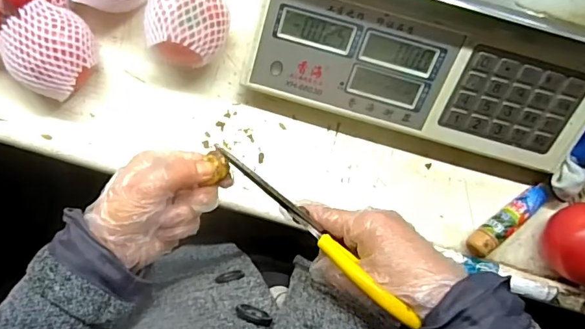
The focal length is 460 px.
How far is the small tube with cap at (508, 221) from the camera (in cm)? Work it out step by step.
Endpoints: (468, 255), (547, 185)
Real size ≈ 11.2 cm
Apparent size = √((547 − 468)² + (255 − 185)²) = 106 px
Depth = focal length × real size / apparent size = 460 × 11.2 / 106 = 48.6 cm
